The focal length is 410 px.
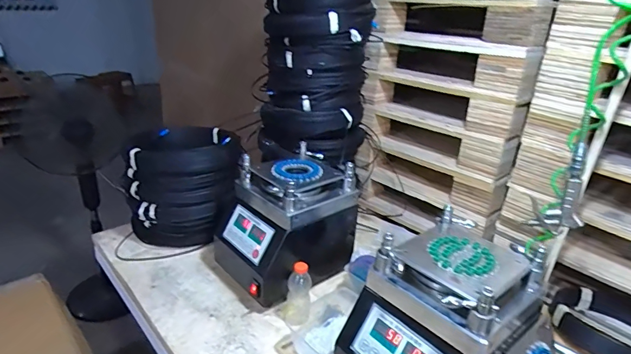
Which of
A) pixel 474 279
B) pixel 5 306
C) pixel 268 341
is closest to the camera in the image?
pixel 474 279

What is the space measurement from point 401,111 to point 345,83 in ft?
0.73

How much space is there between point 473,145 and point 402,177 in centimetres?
35.2

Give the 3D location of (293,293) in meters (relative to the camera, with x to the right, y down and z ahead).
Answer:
(-0.049, 0.255, 0.902)

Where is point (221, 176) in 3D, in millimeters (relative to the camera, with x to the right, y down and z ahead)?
(-251, -1, 1105)

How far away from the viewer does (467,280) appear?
24.58 inches

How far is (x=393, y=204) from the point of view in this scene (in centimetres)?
155.5

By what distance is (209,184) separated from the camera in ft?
3.60

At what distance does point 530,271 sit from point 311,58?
80.8cm

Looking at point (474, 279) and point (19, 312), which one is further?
point (19, 312)

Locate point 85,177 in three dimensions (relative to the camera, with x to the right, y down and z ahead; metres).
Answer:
(-1.034, 0.004, 1.851)

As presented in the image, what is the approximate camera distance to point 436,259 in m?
0.67

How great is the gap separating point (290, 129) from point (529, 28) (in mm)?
692

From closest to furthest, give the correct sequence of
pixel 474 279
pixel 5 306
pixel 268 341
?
1. pixel 474 279
2. pixel 268 341
3. pixel 5 306

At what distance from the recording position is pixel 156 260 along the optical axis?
3.624 ft

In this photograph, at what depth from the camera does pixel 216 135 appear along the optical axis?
1266mm

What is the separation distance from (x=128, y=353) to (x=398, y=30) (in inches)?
66.97

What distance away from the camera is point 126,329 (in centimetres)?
184.6

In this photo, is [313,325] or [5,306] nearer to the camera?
[313,325]

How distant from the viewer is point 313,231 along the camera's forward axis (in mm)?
1069

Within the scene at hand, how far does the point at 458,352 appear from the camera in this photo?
59.0 cm

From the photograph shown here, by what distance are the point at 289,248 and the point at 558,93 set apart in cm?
76.3

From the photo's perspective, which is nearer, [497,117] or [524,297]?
[524,297]
